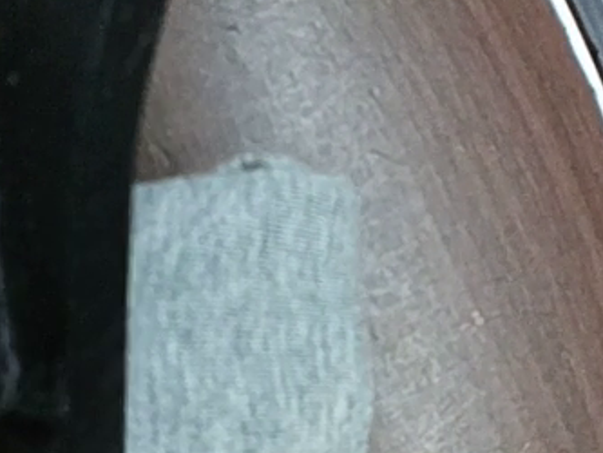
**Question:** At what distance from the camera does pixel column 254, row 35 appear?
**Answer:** 11.7 cm.

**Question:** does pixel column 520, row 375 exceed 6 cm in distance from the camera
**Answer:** Yes.

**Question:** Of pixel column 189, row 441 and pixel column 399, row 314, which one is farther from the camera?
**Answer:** Pixel column 399, row 314.

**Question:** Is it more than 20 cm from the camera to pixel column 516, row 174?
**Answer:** No.

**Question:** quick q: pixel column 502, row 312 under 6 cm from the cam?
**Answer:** No.

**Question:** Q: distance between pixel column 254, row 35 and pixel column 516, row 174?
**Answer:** 6.3 cm.

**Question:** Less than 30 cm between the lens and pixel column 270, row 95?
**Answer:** Yes.

